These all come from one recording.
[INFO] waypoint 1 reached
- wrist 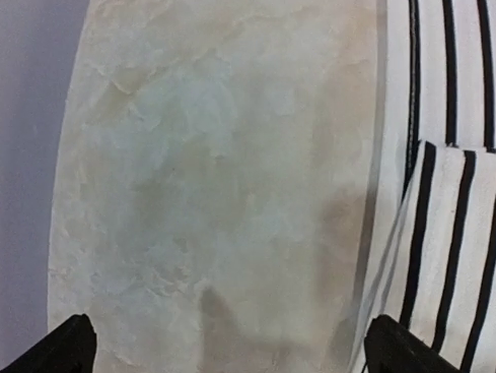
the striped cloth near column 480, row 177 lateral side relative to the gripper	right
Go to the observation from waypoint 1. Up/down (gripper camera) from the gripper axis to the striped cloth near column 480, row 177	up
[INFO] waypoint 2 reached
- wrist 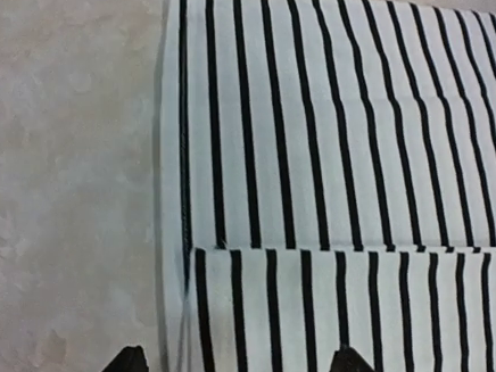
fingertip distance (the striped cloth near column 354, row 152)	157 mm
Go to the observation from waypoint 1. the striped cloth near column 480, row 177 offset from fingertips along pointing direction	50 mm
